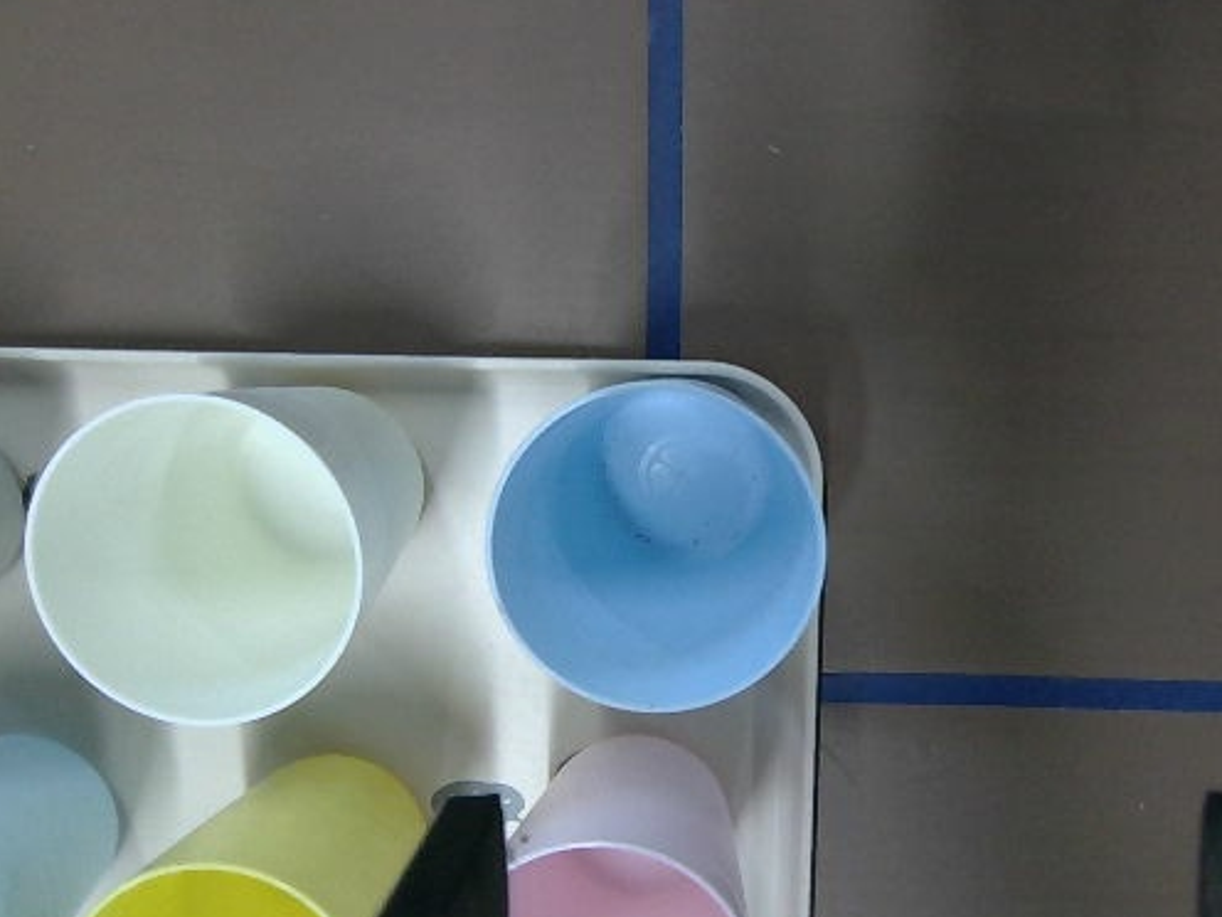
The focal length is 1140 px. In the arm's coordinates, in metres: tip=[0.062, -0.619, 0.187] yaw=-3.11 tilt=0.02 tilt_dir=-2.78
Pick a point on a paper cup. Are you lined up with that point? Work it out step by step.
Paper cup: at (213, 536)
Spot straight below the gripper: (825, 608)
Error right in the picture ≈ -0.166 m
Error up in the picture ≈ 0.009 m
Picture right, in the arm's axes = (cos(yaw), sin(yaw)) = (cos(-3.11), sin(-3.11)) = (-1.000, -0.032)
Picture up, in the arm's axes = (-sin(yaw), cos(yaw)) = (0.032, -1.000)
Move = error right * picture right + error up * picture up = -0.166 * (-1.000, -0.032) + 0.009 * (0.032, -1.000) = (0.166, -0.004) m
Target = tip + move = (0.062, -0.619) + (0.166, -0.004) = (0.228, -0.623) m
Length of the move = sqrt(0.166^2 + (-0.004)^2) = 0.166 m
Lined up (within 0.02 m)? 0.166 >= 0.02, so no
